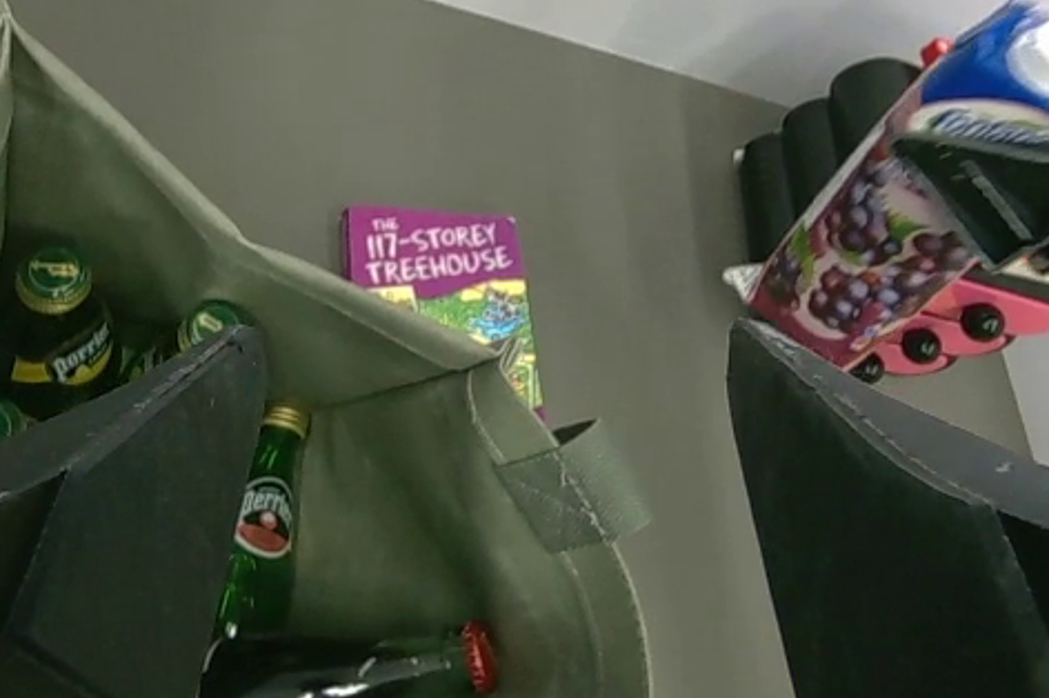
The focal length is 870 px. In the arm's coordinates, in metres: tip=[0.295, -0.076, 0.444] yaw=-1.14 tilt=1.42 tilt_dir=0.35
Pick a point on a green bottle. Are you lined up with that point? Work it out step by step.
Green bottle: at (256, 599)
Where the gripper would land if it went straight down: (173, 617)
Error right in the picture ≈ 0.034 m
Error up in the picture ≈ 0.005 m
Picture right, in the arm's axes = (cos(yaw), sin(yaw)) = (cos(-1.14), sin(-1.14)) = (0.418, -0.909)
Picture up, in the arm's axes = (-sin(yaw), cos(yaw)) = (0.909, 0.418)
Move = error right · picture right + error up · picture up = 0.034 · (0.418, -0.909) + 0.005 · (0.909, 0.418) = (0.019, -0.029) m
Target = tip + move = (0.295, -0.076) + (0.019, -0.029) = (0.314, -0.105) m
Length of the move = √(0.019² + (-0.029)²) = 0.035 m
Lined up (within 0.02 m)? 0.035 ≥ 0.02, so no
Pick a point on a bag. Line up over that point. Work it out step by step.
Bag: at (447, 510)
Where the gripper would land if it went straight down: (173, 617)
Error right in the picture ≈ 0.082 m
Error up in the picture ≈ 0.026 m
Picture right, in the arm's axes = (cos(yaw), sin(yaw)) = (cos(-1.14), sin(-1.14)) = (0.418, -0.909)
Picture up, in the arm's axes = (-sin(yaw), cos(yaw)) = (0.909, 0.418)
Move = error right · picture right + error up · picture up = 0.082 · (0.418, -0.909) + 0.026 · (0.909, 0.418) = (0.058, -0.064) m
Target = tip + move = (0.295, -0.076) + (0.058, -0.064) = (0.353, -0.140) m
Length of the move = √(0.058² + (-0.064)²) = 0.086 m
Lined up before moving (within 0.02 m)? 0.086 ≥ 0.02, so no
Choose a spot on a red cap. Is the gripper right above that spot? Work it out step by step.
Red cap: at (472, 632)
Where the gripper would land if it went straight down: (173, 617)
Error right in the picture ≈ 0.097 m
Error up in the picture ≈ -0.021 m
Picture right, in the arm's axes = (cos(yaw), sin(yaw)) = (cos(-1.14), sin(-1.14)) = (0.418, -0.909)
Picture up, in the arm's axes = (-sin(yaw), cos(yaw)) = (0.909, 0.418)
Move = error right · picture right + error up · picture up = 0.097 · (0.418, -0.909) + (-0.021) · (0.909, 0.418) = (0.021, -0.097) m
Target = tip + move = (0.295, -0.076) + (0.021, -0.097) = (0.316, -0.173) m
Length of the move = √(0.021² + (-0.097)²) = 0.099 m
Lined up (within 0.02 m)? 0.099 ≥ 0.02, so no
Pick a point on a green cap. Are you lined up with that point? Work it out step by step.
Green cap: at (54, 276)
Where the gripper would land if it went straight down: (173, 617)
Error right in the picture ≈ -0.089 m
Error up in the picture ≈ 0.105 m
Picture right, in the arm's axes = (cos(yaw), sin(yaw)) = (cos(-1.14), sin(-1.14)) = (0.418, -0.909)
Picture up, in the arm's axes = (-sin(yaw), cos(yaw)) = (0.909, 0.418)
Move = error right · picture right + error up · picture up = -0.089 · (0.418, -0.909) + 0.105 · (0.909, 0.418) = (0.058, 0.125) m
Target = tip + move = (0.295, -0.076) + (0.058, 0.125) = (0.353, 0.049) m
Length of the move = √(0.058² + 0.125²) = 0.138 m
Lined up (within 0.02 m)? 0.138 ≥ 0.02, so no
